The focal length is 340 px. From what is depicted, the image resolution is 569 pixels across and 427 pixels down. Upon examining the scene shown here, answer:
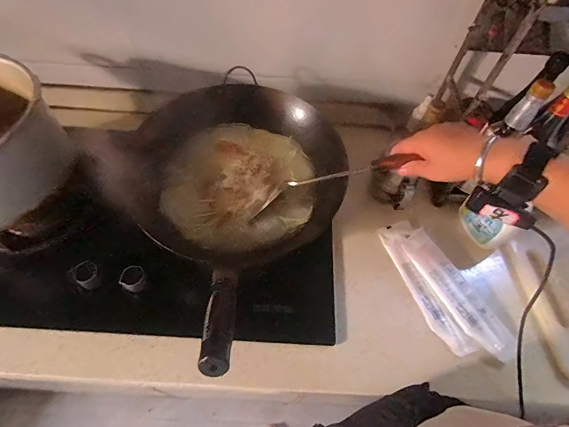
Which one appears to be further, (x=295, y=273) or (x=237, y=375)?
(x=295, y=273)

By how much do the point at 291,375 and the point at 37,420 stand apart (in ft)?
3.92

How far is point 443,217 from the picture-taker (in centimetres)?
68.8

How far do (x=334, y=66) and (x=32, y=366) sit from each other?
783 millimetres

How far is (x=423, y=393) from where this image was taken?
0.43m

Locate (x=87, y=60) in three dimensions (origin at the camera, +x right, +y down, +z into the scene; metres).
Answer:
(-0.423, -0.330, 0.729)

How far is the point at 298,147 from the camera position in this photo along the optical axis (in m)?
0.65

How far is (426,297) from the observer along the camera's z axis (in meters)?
0.60

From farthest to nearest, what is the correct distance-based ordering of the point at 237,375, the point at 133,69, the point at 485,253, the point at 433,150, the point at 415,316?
the point at 133,69
the point at 485,253
the point at 415,316
the point at 237,375
the point at 433,150

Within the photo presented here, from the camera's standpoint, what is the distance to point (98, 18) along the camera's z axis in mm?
651

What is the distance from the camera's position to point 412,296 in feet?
1.98

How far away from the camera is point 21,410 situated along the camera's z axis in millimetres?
1184

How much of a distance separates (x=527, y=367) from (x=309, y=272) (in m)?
0.38

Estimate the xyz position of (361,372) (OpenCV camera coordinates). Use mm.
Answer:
(120, 248, 528)

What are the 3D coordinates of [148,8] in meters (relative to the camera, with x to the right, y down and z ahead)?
(-0.262, -0.395, 0.653)

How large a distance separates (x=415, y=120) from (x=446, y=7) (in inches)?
8.47

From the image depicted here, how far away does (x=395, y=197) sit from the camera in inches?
26.11

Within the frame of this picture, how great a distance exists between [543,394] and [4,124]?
993 millimetres

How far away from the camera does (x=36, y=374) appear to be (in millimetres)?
531

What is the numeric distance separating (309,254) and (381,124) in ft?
1.26

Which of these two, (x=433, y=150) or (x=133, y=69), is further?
(x=133, y=69)

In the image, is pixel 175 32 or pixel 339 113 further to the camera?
pixel 339 113

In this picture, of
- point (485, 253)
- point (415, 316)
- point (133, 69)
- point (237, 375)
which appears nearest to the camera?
point (237, 375)
